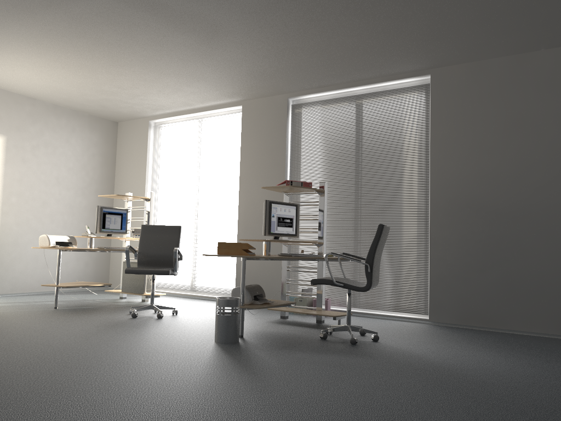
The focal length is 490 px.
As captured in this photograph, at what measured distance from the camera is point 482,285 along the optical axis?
5280 mm

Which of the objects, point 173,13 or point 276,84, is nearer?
point 173,13

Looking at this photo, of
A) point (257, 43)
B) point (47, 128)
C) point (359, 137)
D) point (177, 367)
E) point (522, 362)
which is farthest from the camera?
point (47, 128)

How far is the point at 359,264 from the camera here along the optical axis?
6.14 m

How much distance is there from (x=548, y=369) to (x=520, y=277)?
176 centimetres

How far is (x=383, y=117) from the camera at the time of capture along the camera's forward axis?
6129 millimetres

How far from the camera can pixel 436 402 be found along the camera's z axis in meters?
2.63

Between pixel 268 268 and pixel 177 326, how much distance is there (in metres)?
2.15

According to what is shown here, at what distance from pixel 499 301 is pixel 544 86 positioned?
232 centimetres

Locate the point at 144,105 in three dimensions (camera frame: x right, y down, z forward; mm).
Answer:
(-2149, -1656, 7667)

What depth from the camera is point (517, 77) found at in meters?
5.26

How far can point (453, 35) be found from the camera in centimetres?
489

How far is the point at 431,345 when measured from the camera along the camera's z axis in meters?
4.25

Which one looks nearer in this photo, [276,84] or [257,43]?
[257,43]

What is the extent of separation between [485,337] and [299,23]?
3.55 metres

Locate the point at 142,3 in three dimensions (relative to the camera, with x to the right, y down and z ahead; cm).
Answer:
(-126, -188, 443)

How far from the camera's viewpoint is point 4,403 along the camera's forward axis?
7.87 feet

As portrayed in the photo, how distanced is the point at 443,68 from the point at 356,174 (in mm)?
1623

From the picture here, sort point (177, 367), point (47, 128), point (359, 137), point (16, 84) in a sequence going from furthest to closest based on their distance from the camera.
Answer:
point (47, 128) > point (16, 84) > point (359, 137) > point (177, 367)

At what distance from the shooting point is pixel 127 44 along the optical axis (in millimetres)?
5349

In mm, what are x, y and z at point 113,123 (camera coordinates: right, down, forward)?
(-2992, -1567, 8712)

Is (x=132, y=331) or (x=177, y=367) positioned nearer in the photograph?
(x=177, y=367)

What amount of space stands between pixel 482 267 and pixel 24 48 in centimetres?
570
